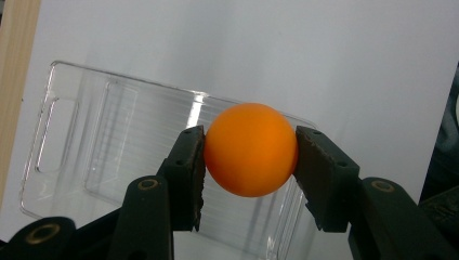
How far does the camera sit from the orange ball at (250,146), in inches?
3.1 in from the camera.
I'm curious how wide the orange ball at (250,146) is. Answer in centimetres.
About 3.4 cm across.
